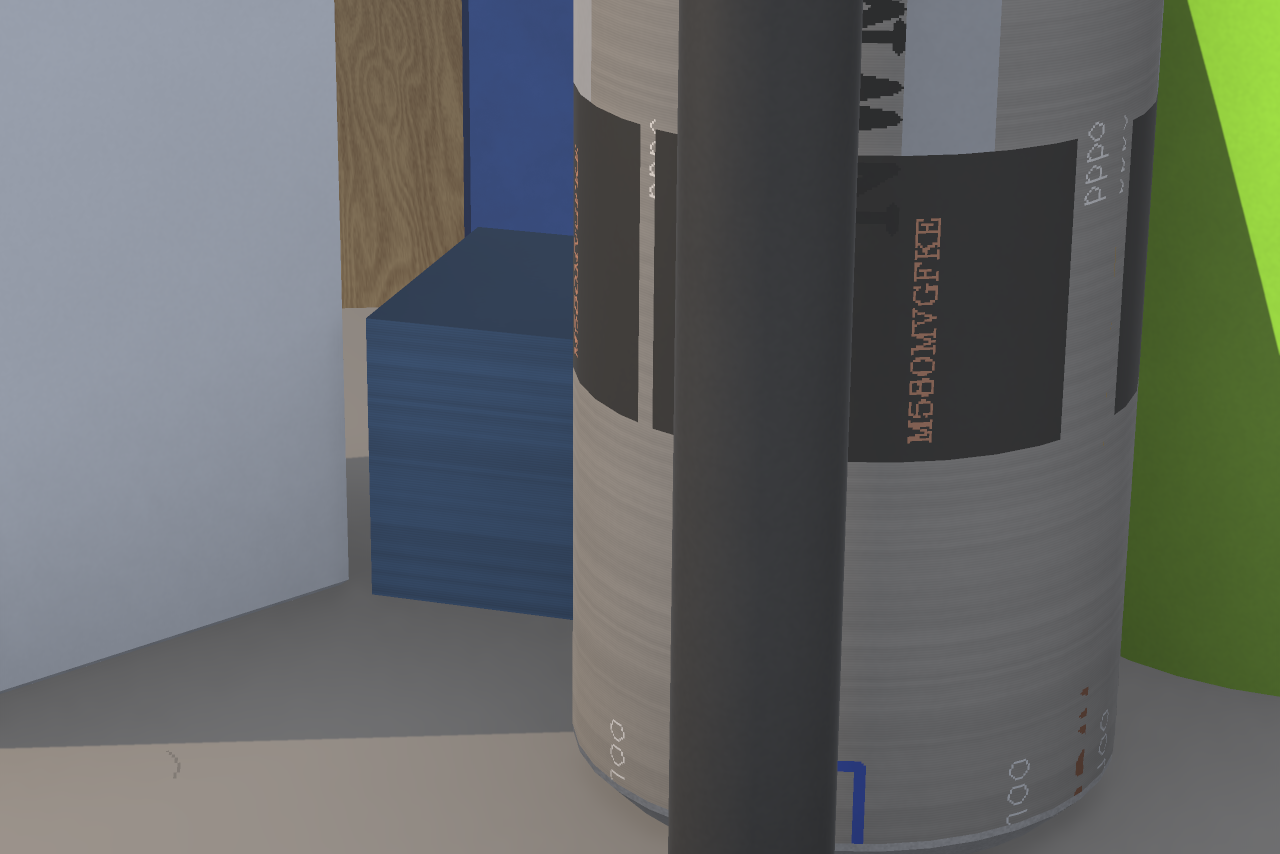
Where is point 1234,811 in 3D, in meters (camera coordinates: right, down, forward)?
(0.071, 0.046, 0.373)

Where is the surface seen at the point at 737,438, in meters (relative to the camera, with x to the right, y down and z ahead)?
(0.010, 0.001, 0.307)

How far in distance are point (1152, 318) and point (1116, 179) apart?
2.36 inches

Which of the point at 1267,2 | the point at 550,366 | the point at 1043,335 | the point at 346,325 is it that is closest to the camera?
the point at 1043,335

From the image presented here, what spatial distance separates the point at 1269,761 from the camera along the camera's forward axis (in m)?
0.386

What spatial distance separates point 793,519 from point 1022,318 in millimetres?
42

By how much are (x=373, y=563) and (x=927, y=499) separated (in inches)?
4.47

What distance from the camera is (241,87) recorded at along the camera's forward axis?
15.76 inches

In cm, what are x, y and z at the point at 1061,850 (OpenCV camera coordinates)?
(4.9, 4.9, 36.3)

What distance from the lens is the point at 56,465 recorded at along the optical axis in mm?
396

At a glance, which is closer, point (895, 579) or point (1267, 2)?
point (895, 579)

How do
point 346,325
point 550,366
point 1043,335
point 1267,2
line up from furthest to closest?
point 346,325
point 550,366
point 1267,2
point 1043,335

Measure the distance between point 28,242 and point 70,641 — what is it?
0.054 meters

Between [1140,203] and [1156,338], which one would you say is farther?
[1156,338]

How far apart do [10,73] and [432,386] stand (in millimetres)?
74

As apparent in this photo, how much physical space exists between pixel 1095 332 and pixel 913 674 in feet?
0.140

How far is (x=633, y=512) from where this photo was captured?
0.353 meters

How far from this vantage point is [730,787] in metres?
0.320

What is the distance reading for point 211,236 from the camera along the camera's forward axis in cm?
40.3

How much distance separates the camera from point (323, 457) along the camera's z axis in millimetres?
426

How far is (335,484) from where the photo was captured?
42.9 centimetres

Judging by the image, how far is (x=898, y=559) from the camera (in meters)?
0.342

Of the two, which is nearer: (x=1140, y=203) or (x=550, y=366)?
(x=1140, y=203)
